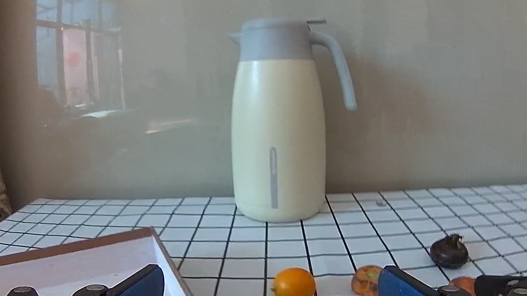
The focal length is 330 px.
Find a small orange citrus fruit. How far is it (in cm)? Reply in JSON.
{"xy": [292, 287], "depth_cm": 27.7}
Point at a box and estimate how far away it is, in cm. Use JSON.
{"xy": [103, 259], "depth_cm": 31.6}
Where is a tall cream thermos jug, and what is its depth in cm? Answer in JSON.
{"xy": [277, 103], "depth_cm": 40.4}
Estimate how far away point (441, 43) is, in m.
0.497
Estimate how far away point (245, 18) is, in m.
0.493
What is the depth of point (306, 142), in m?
0.427
